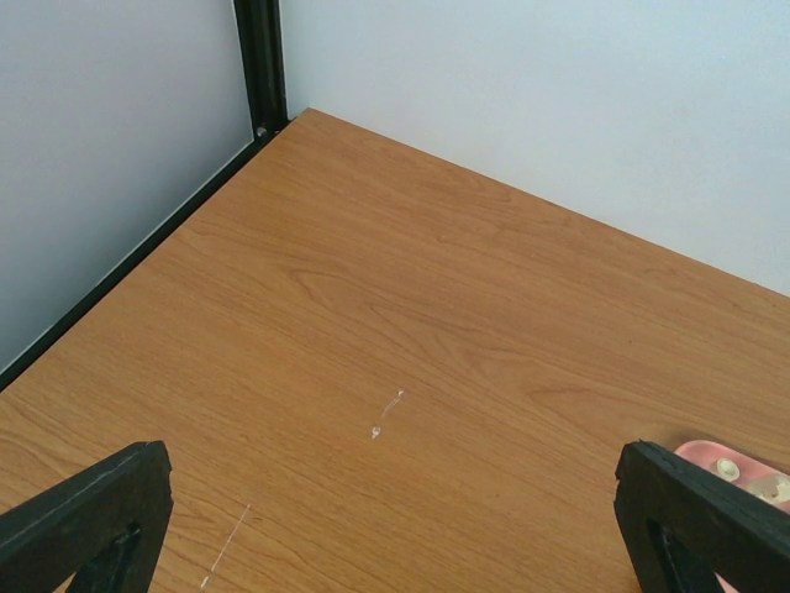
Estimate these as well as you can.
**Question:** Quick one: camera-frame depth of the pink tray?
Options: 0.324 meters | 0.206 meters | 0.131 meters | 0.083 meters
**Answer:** 0.324 meters

